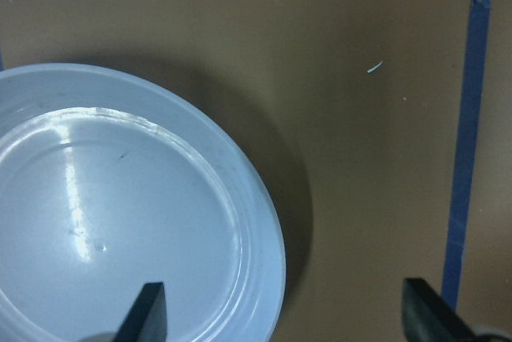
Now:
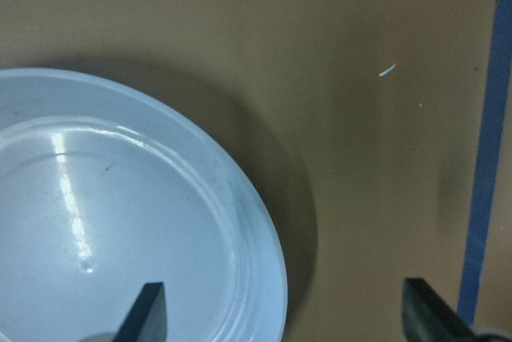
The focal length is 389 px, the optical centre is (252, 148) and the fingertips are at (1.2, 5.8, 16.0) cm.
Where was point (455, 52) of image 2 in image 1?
[434, 51]
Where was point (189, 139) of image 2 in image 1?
[198, 128]
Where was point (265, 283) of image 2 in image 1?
[265, 262]
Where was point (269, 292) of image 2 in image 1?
[269, 270]
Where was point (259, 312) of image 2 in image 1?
[260, 289]
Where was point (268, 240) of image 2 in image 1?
[268, 222]
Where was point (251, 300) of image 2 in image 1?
[252, 278]
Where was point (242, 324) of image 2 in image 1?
[244, 301]
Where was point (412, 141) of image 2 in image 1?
[398, 131]
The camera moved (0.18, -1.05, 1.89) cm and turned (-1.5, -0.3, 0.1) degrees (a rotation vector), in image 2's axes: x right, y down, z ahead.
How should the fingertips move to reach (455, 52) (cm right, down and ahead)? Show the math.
Same point in image 1: (434, 51)
Lens distortion: small
Corrected for the turn = (434, 51) rotated by (1.5, 0.3, -0.1) degrees = (438, 40)
Disparity in x = 438 - 455 = -17 px
Pixels from centre = 438 - 252 = 186 px
Depth = (focal length * move right - pixels from centre * move ahead) / disparity = (389 * 0.18 - 186 * 1.89) / (-17) = (70.02 - 351.54) / (-17) = -281.52 / (-17) = 16.6 cm
Right of the camera = (x - centre x) * depth / focal length = (455 - 252) * 16.6 / 389 = 8.7 cm
Down from the camera = (y - centre y) * depth / focal length = (52 - 148) * 16.6 / 389 = -4.1 cm
From the fingertips = (right, down, depth) - fingertips = (8.7, -4.1, 16.6) - (1.2, 5.8, 16.0) = (7.5, -9.9, 0.6) cm
Between the fingers? no
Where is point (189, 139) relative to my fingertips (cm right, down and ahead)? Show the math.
Same point in image 1: (198, 128)
Lens distortion: small
Corrected for the turn = (198, 128) rotated by (1.5, 0.3, -0.1) degrees = (200, 118)
Disparity in y = 118 - 139 = -21 px
Pixels from centre = 118 - 148 = -30 px
Depth = (focal length * move down - pixels from centre * move ahead) / disparity = (389 * (-1.05) - (-30) * 1.89) / (-21) = (-408.45 - (-56.7)) / (-21) = -351.75 / (-21) = 16.8 cm
Right of the camera = (x - centre x) * depth / focal length = (189 - 252) * 16.8 / 389 = -2.7 cm
Down from the camera = (y - centre y) * depth / focal length = (139 - 148) * 16.8 / 389 = -0.4 cm
From the fingertips = (right, down, depth) - fingertips = (-2.7, -0.4, 16.8) - (1.2, 5.8, 16.0) = (-3.9, -6.2, 0.8) cm
Between the fingers? no
